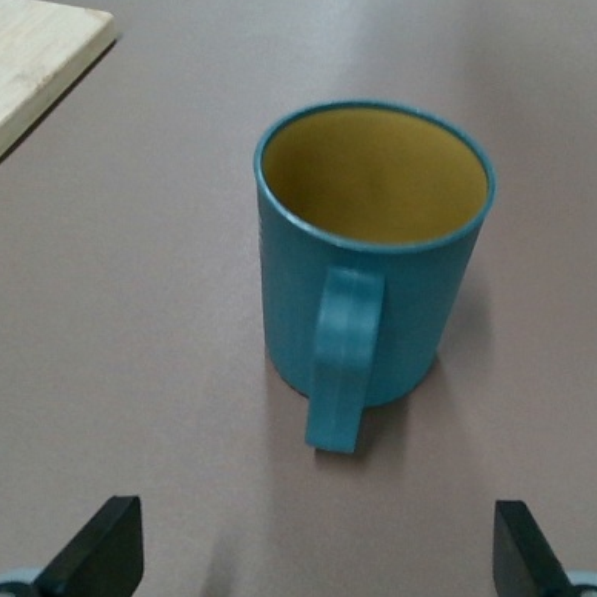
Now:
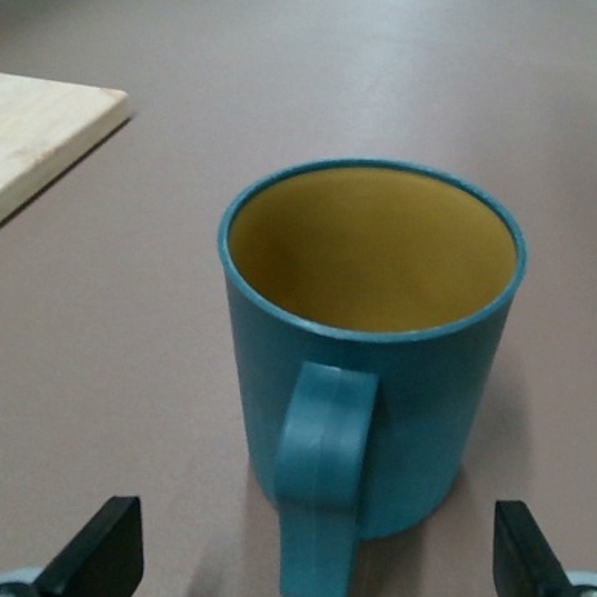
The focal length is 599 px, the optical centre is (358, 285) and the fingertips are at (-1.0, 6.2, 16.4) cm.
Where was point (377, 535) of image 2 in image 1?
[372, 403]
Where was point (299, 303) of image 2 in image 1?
[320, 220]
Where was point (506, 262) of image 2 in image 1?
[479, 189]
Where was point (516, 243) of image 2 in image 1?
[487, 175]
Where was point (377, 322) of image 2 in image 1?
[381, 234]
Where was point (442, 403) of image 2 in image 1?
[428, 300]
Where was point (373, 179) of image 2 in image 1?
[372, 118]
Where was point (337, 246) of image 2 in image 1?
[345, 172]
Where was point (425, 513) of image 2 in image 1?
[409, 388]
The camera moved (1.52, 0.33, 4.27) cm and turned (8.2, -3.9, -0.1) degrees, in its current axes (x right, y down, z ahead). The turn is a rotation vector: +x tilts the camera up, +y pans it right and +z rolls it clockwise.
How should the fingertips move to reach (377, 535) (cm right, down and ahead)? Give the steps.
Same point in image 1: (372, 403)
Lens distortion: small
Without the rotation = (372, 403) rotated by (-8.2, 3.9, 0.1) degrees = (414, 496)
Shift in y = 496 − 535 = -39 px
Pixels from centre = 496 − 285 = 211 px
Depth = (focal length × move down − pixels from centre × move ahead) / shift = (599 × 0.33 − 211 × 4.27) / (-39) = (197.67 − 900.97) / (-39) = -703.3 / (-39) = 18.0 cm
Right of the camera = (x − centre x) × depth / focal length = (377 − 358) × 18.0 / 599 = 0.6 cm
Down from the camera = (y − centre y) × depth / focal length = (535 − 285) × 18.0 / 599 = 7.5 cm
From the fingertips = (right, down, depth) − fingertips = (0.6, 7.5, 18.0) − (-1.0, 6.2, 16.4) = (1.6, 1.3, 1.6) cm
Would the fingertips close on that exact spot? maybe
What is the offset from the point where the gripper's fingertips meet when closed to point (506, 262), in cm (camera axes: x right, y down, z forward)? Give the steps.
Same point in image 1: (479, 189)
Lens distortion: small
Without the rotation = (479, 189) rotated by (-8.2, 3.9, 0.1) degrees = (520, 275)
Shift in x = 520 − 506 = 14 px
Pixels from centre = 520 − 358 = 162 px
Depth = (focal length × move right − pixels from centre × move ahead) / shift = (599 × 1.52 − 162 × 4.27) / 14 = (910.48 − 691.74) / 14 = 218.74 / 14 = 15.6 cm
Right of the camera = (x − centre x) × depth / focal length = (506 − 358) × 15.6 / 599 = 3.9 cm
Down from the camera = (y − centre y) × depth / focal length = (262 − 285) × 15.6 / 599 = -0.6 cm
From the fingertips = (right, down, depth) − fingertips = (3.9, -0.6, 15.6) − (-1.0, 6.2, 16.4) = (4.9, -6.8, -0.8) cm
Would the fingertips close on that exact spot? no
